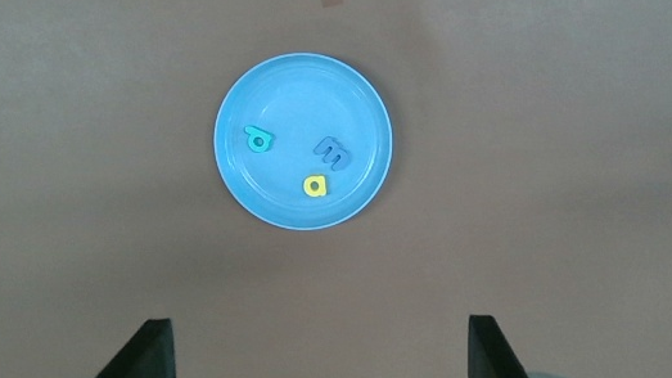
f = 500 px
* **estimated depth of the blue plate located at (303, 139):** 0.573 meters
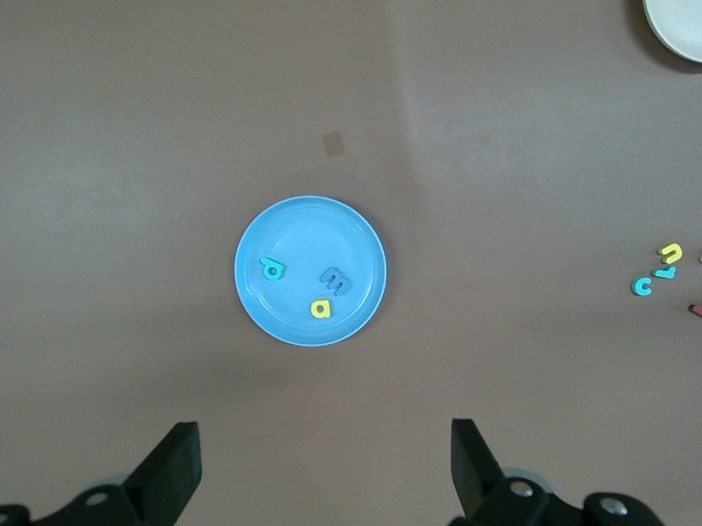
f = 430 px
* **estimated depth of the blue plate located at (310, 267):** 0.573 meters
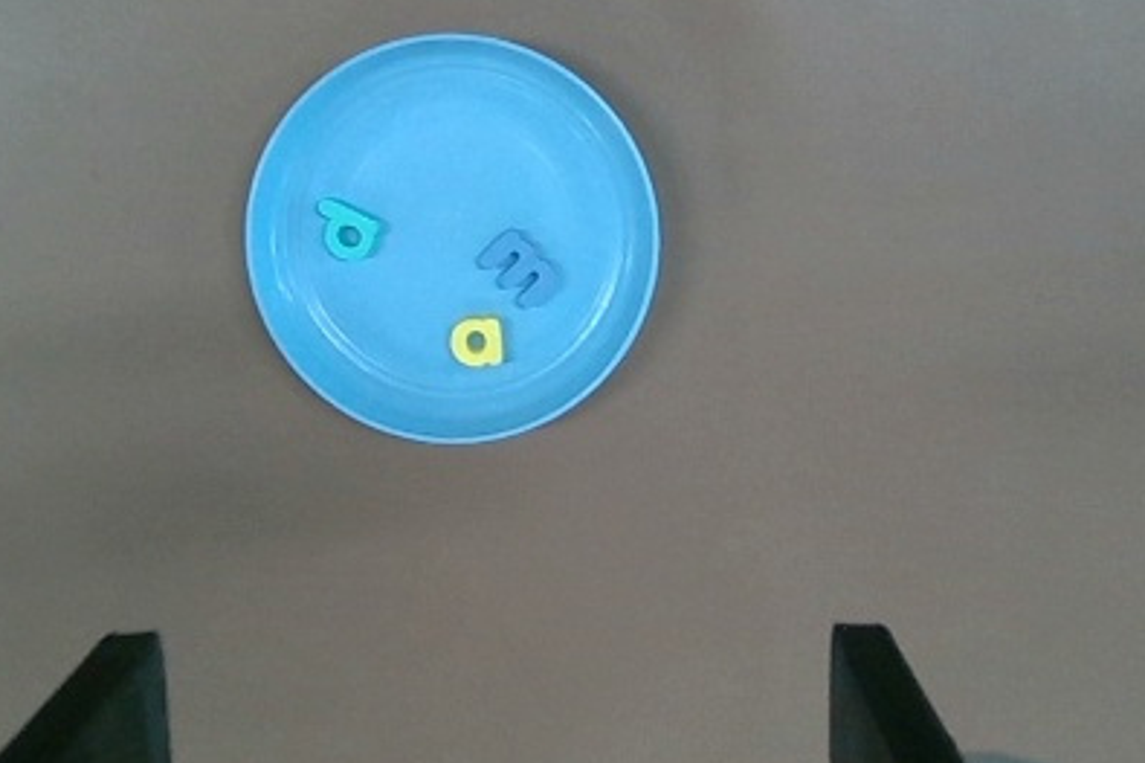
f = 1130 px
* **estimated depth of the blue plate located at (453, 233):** 0.559 meters
